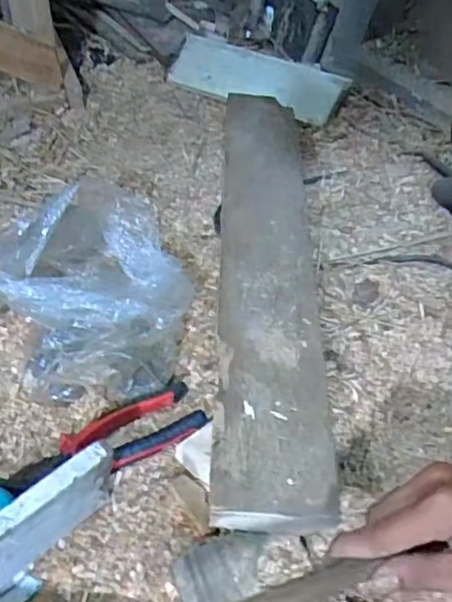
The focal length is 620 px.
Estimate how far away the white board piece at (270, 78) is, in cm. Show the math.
Edge pixels: (178, 56), (338, 102)
True size ≈ 25.0 cm
Apparent size = √((338 - 178)² + (102 - 56)²) = 166 px
Depth = focal length · true size / apparent size = 620 · 25.0 / 166 = 93.4 cm
